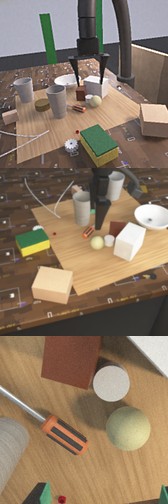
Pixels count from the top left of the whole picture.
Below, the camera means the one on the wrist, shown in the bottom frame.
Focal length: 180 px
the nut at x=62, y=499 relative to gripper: 0.063 m left, then 0.117 m down, then 0.100 m forward
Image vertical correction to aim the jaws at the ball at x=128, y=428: Up
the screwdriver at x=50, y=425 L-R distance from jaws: 0.056 m left
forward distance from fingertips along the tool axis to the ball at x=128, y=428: 0.052 m
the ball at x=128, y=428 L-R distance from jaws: 0.018 m right
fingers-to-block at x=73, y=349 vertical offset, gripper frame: 0.083 m up
